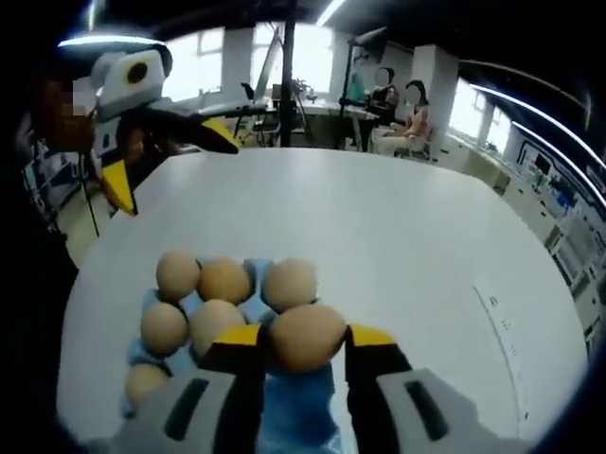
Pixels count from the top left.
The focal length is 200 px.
the spot at pixel (349, 116) camera depth	159.8 cm.
camera-to-spot at pixel (256, 163) distance	41.4 cm.
the spot at pixel (351, 183) distance from viewpoint	36.4 cm.
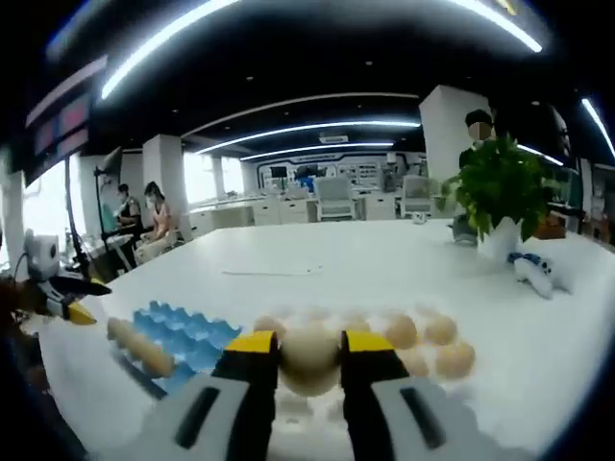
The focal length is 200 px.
the spot at pixel (163, 169) camera depth	319.3 cm.
camera-to-spot at pixel (291, 382) distance	8.9 cm.
the spot at pixel (332, 215) distance from viewpoint	258.5 cm.
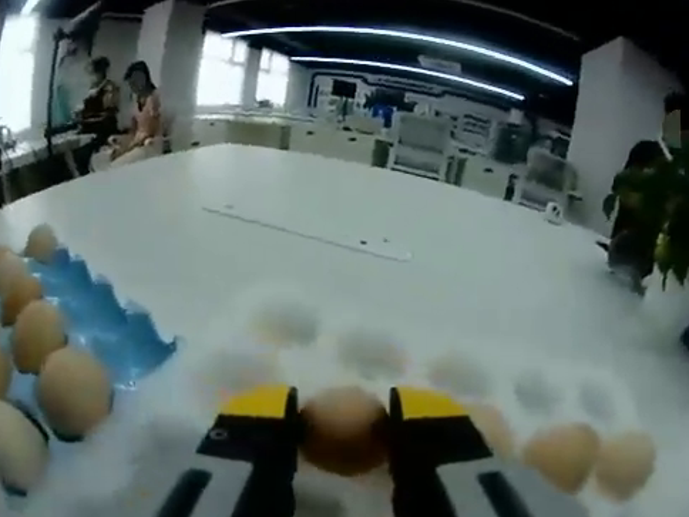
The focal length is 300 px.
the spot at pixel (494, 180) camera depth	217.1 cm.
camera-to-spot at pixel (218, 64) distance	442.6 cm.
the spot at pixel (241, 295) distance from viewpoint	23.7 cm.
